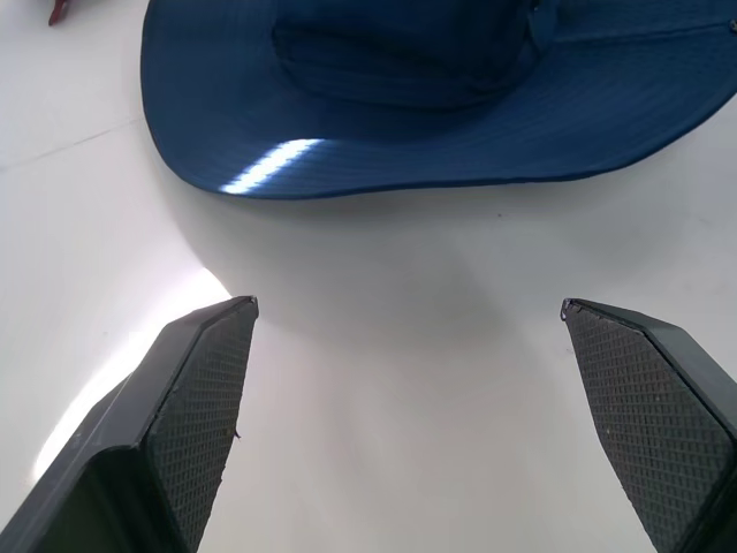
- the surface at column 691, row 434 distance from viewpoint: 6.3 centimeters
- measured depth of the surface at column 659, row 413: 7.0 centimeters
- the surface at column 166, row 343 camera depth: 7.1 centimeters
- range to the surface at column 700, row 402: 6.2 centimeters
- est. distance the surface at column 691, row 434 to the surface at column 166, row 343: 7.9 centimeters
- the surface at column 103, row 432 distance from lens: 5.7 centimeters
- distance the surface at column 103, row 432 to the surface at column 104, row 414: 0.3 centimeters
